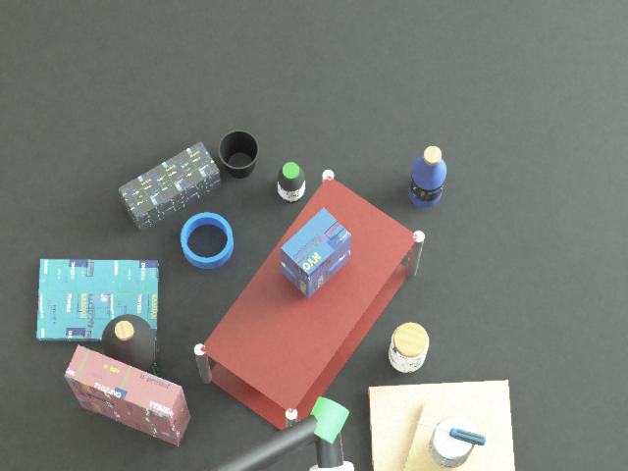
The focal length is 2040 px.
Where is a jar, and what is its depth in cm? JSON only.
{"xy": [408, 347], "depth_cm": 352.1}
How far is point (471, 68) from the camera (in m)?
3.802
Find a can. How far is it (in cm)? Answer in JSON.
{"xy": [448, 445], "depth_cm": 344.0}
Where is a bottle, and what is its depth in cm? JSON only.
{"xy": [132, 343], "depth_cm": 337.9}
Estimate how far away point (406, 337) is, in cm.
352.6
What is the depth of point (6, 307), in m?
3.677
